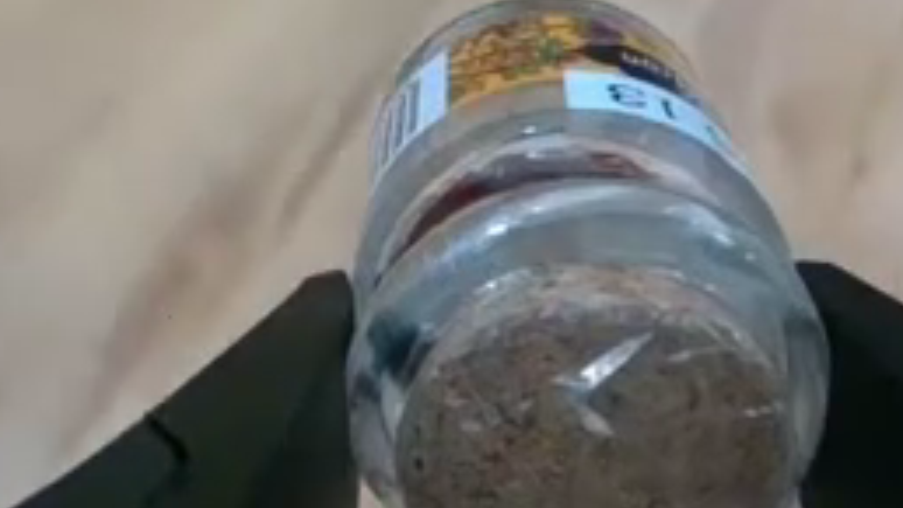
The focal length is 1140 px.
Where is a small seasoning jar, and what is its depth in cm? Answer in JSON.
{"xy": [586, 352], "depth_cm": 8.0}
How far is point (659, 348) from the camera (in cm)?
7.9
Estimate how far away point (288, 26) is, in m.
0.316
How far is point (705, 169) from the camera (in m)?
0.093
